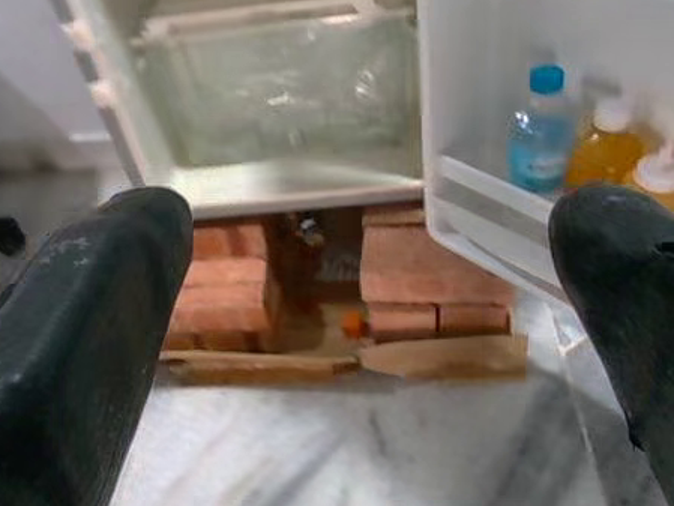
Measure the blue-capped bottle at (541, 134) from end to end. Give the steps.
True size ≈ 12.3 cm
Edges: (530, 191), (555, 65)
Size in pixels = sqrt((555 - 530)^2 + (191 - 65)^2) = 128 px
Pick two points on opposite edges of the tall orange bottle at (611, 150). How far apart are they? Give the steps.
True size ≈ 4.9 cm
Edges: (582, 136), (635, 162)
Size in pixels = sqrt((635 - 582)^2 + (162 - 136)^2) = 59 px
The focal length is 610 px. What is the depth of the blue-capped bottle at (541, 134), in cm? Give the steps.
Distance = focal length * true size / size in pixels = 610 * 12.3 / 128 = 58.6 cm
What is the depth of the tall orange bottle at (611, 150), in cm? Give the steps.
Distance = focal length * true size / size in pixels = 610 * 4.9 / 59 = 50.7 cm
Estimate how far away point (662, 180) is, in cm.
49.9
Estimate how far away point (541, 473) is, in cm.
78.0
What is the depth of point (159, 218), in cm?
8.7
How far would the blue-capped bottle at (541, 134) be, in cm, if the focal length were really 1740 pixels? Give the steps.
Distance = focal length * true size / size in pixels = 1740 * 12.3 / 128 = 167.2 cm
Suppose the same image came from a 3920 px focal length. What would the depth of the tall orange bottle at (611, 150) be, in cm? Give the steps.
Distance = focal length * true size / size in pixels = 3920 * 4.9 / 59 = 325.6 cm
